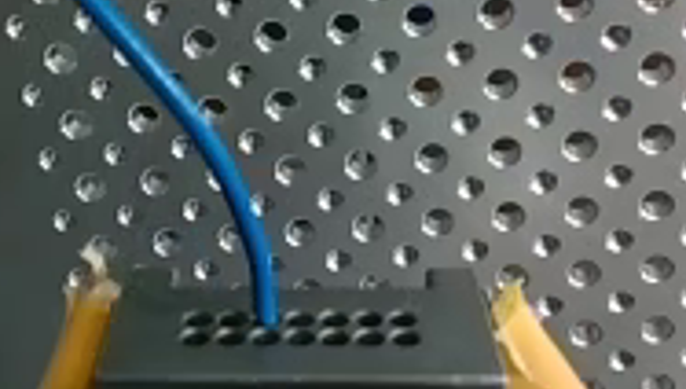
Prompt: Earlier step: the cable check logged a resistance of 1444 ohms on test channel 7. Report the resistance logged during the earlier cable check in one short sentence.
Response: The logged resistance was 1444 ohms.

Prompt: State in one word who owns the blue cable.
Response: Unknown

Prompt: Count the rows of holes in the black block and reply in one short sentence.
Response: The black block has two rows of holes.

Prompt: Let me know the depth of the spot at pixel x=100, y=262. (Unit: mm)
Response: 322

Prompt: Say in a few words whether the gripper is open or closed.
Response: Open, with fingers apart

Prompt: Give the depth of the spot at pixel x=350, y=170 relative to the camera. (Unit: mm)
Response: 316

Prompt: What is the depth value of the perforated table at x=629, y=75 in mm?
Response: 299

